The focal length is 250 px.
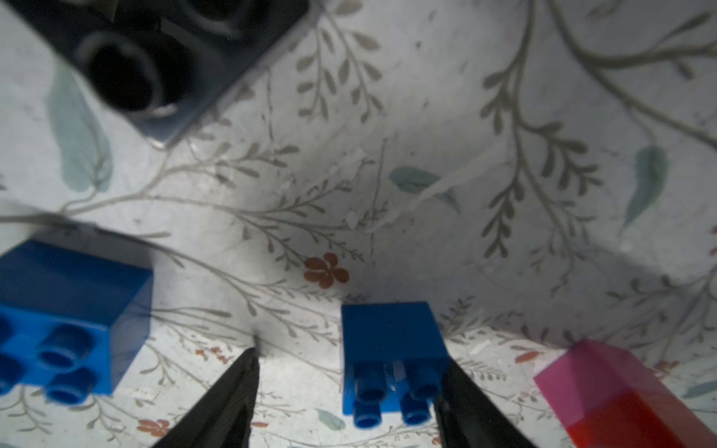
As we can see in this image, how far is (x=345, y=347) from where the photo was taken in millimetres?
75

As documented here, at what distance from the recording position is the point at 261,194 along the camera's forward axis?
66mm

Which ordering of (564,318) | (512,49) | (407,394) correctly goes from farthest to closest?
(564,318) → (407,394) → (512,49)

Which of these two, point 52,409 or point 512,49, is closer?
point 512,49

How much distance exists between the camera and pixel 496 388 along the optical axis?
0.410ft

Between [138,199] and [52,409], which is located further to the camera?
[52,409]

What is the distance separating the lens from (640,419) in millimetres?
87

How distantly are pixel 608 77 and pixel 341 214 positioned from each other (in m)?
0.069

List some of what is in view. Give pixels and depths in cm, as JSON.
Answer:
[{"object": "dark blue lego brick", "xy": [391, 337], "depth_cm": 7.8}]

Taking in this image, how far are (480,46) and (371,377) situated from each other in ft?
0.264

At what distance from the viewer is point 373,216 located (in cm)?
7.1

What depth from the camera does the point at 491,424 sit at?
0.061 meters

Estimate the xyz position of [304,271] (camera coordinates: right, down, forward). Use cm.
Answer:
(-1.4, 1.6, 7.9)

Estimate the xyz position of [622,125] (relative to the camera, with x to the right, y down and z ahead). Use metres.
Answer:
(0.069, -0.022, 0.063)

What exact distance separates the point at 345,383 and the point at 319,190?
55 millimetres

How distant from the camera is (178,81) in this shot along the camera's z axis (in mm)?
35

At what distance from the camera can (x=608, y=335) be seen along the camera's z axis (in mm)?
109

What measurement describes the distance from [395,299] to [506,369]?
7.5 cm
